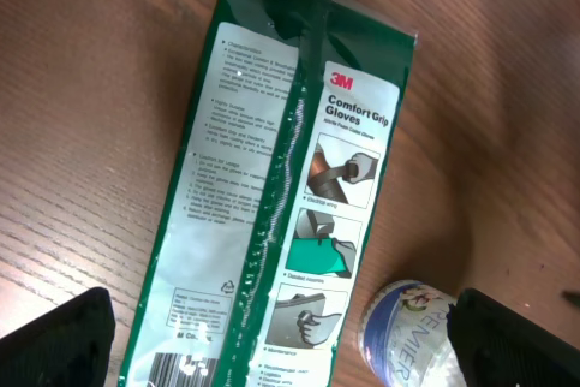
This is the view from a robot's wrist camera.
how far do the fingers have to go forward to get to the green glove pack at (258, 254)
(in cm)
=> 11.9
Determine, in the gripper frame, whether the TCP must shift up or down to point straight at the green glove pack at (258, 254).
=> down
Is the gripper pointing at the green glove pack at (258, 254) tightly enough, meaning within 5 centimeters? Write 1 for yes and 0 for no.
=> 0
